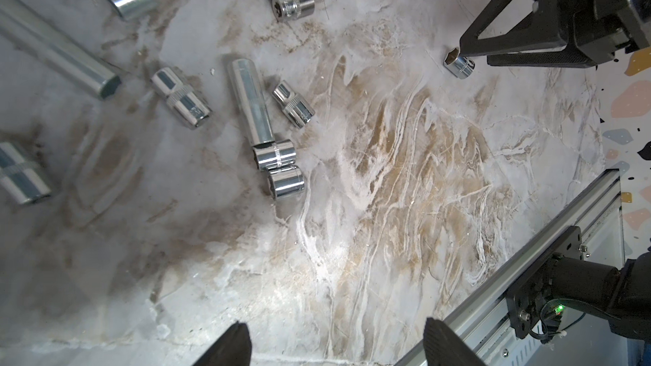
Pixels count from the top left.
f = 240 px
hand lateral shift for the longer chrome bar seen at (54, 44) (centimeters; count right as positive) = -12.7
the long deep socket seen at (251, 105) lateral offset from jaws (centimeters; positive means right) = -5.3
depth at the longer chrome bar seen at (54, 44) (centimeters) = 11.0
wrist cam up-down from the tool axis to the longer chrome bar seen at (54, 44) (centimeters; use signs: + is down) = -9.5
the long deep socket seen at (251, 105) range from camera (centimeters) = 14.9
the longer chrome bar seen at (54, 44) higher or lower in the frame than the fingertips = higher
